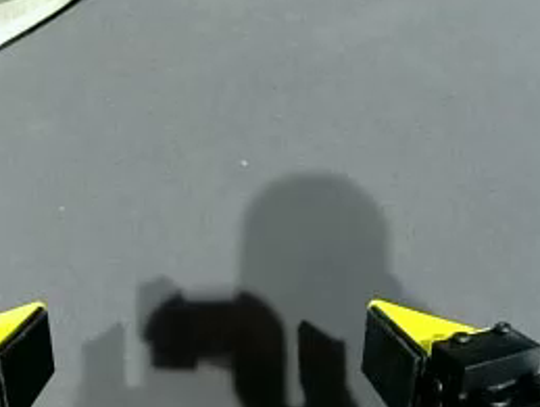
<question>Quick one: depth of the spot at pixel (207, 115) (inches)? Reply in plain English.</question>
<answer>Close to 9.0 inches.</answer>
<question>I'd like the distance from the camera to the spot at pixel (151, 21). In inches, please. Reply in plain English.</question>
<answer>That's 9.4 inches.</answer>
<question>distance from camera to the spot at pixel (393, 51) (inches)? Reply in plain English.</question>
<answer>Its depth is about 9.5 inches.</answer>
